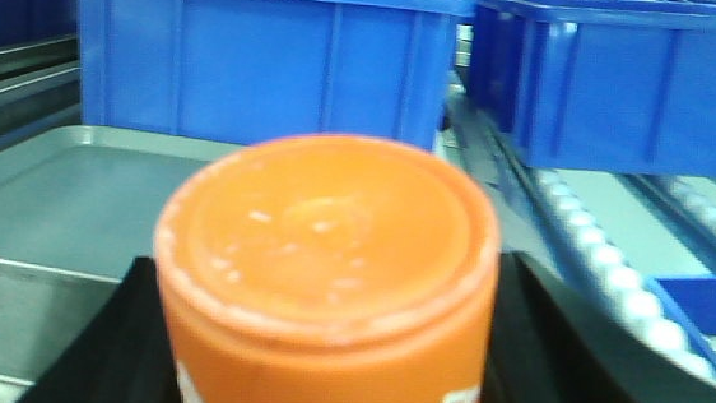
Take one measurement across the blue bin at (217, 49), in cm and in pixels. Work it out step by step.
True size ≈ 32.2 cm
Edges: (80, 35), (446, 75)
Apparent size = √((446 − 80)² + (75 − 35)²) = 368 px
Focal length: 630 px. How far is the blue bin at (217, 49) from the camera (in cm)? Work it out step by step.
Distance = focal length × true size / apparent size = 630 × 32.2 / 368 = 55.1 cm
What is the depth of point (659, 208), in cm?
68.4
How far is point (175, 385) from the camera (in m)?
0.100
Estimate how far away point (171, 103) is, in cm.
56.9
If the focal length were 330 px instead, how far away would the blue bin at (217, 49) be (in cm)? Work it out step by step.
Distance = focal length × true size / apparent size = 330 × 32.2 / 368 = 28.9 cm
